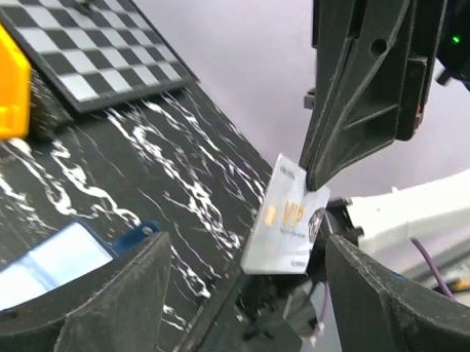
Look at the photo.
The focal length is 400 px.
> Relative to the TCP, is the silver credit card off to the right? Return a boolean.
true
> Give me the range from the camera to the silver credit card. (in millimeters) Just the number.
195
